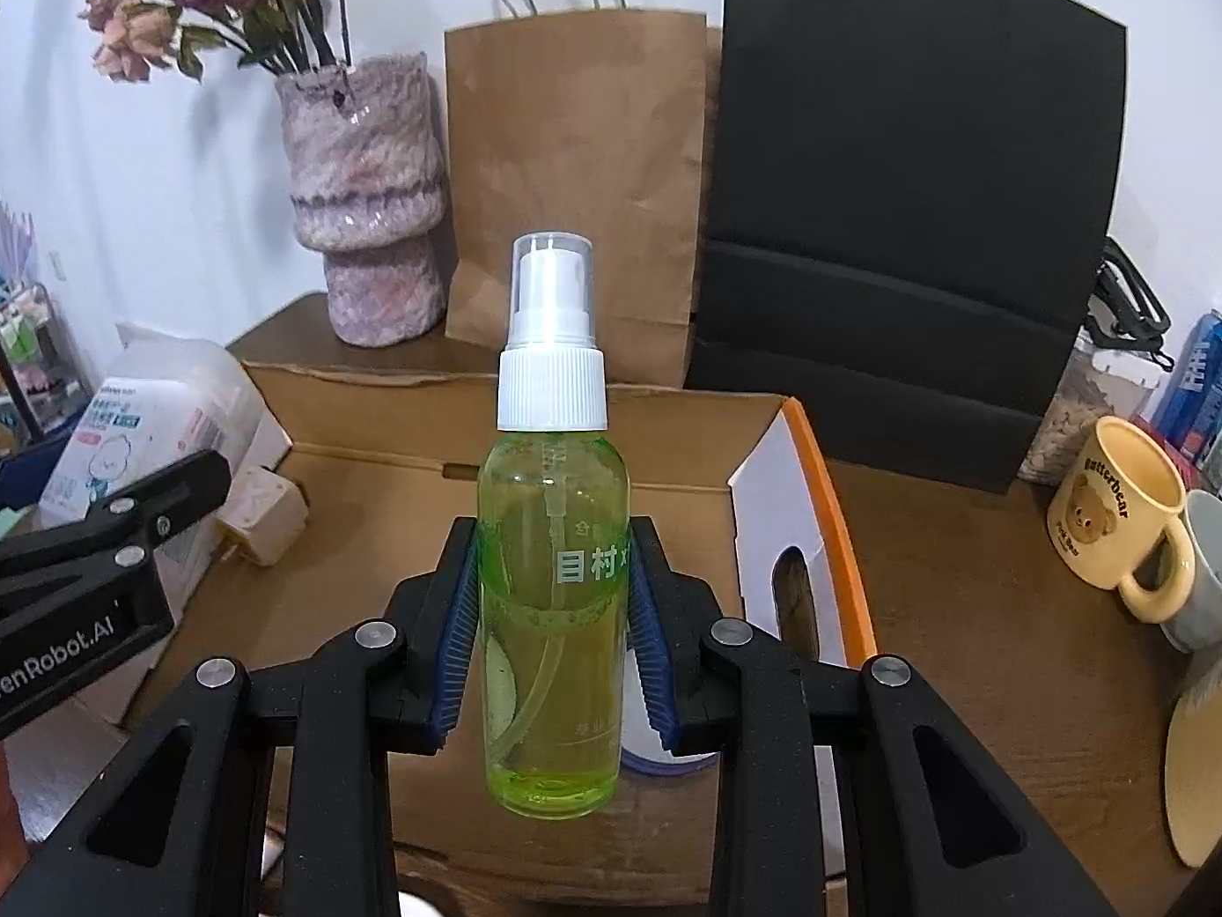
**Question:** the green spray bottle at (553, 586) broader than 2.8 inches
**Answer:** no

